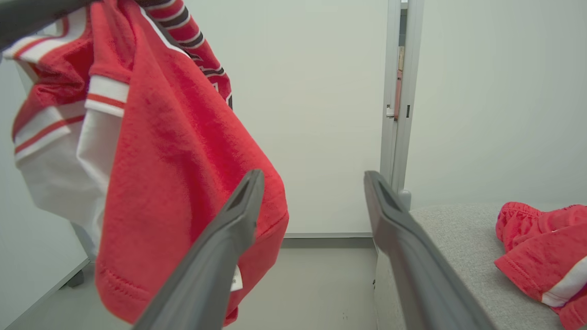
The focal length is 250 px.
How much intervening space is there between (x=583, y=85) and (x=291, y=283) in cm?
98.3

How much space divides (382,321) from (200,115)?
480 millimetres

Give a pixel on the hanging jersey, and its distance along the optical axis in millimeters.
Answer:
[172, 152], 140 millimeters

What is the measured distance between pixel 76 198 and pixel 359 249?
0.845 meters

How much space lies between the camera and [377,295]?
513 millimetres

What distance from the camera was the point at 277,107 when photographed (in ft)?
2.342

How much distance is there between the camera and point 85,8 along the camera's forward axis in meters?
0.148

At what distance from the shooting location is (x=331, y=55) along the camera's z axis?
649mm

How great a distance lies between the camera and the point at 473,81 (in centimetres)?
62.9

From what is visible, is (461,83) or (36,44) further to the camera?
(461,83)

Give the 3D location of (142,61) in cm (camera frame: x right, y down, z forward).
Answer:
(-8.0, -5.5, 13.4)

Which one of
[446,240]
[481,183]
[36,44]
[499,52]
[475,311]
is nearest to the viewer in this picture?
[475,311]

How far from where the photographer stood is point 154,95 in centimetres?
13.3

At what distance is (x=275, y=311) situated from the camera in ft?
2.234

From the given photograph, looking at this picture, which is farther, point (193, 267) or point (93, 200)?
point (93, 200)

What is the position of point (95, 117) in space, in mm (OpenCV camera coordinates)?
(-105, -25, 135)

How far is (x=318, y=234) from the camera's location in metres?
0.853

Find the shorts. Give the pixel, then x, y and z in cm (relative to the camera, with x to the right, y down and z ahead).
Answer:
(556,239), at (28.5, 8.2, 25.0)

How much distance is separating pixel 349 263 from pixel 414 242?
2.666 feet
